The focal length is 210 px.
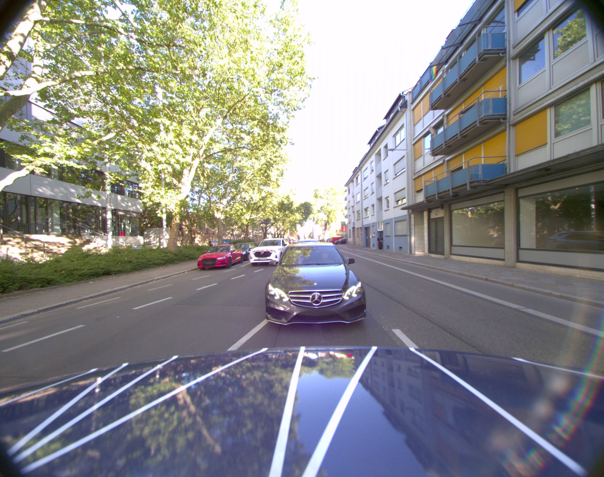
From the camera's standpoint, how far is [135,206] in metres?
26.8

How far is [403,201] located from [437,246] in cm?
814

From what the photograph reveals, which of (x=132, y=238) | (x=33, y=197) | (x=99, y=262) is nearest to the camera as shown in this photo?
(x=99, y=262)

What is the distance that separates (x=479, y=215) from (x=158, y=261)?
19498mm

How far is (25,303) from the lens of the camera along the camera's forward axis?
6.15 meters

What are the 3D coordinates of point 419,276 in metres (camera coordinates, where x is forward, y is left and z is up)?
(9.27, -5.08, -1.54)

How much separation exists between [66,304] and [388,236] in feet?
75.2

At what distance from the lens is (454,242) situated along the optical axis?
12812 millimetres

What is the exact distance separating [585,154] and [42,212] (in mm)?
32920

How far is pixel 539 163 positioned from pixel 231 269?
1492 centimetres

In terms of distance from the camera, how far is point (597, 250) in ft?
46.5

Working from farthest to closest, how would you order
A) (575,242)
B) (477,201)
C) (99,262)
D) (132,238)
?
(132,238), (575,242), (477,201), (99,262)

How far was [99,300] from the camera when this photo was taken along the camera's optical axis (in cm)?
680

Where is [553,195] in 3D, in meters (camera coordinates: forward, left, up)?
(7.46, -8.81, 1.61)

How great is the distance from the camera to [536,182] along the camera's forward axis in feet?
25.7

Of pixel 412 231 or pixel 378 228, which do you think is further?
pixel 378 228

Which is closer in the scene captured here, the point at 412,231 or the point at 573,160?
the point at 573,160

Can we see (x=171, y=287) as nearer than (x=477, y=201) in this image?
Yes

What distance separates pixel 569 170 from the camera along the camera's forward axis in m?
6.73

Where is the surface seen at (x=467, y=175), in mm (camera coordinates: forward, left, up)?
(9502, -7339, 2948)

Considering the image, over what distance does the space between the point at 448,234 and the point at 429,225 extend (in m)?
2.15

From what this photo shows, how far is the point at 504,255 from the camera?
373 inches

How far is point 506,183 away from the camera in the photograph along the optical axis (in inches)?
328
